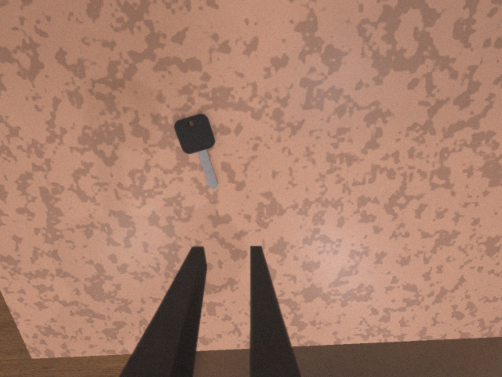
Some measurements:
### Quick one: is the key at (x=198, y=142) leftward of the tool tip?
yes

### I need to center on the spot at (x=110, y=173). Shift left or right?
It's left for the spot at (x=110, y=173).

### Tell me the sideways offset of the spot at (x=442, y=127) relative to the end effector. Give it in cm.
Roughly 15.0 centimeters right.

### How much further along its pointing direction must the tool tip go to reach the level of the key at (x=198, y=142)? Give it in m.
Roughly 0.089 meters ahead of the tips.

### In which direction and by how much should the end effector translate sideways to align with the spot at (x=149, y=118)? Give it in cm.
Roughly 6.2 centimeters left.

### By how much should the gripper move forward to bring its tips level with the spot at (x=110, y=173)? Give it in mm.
Close to 85 millimeters.

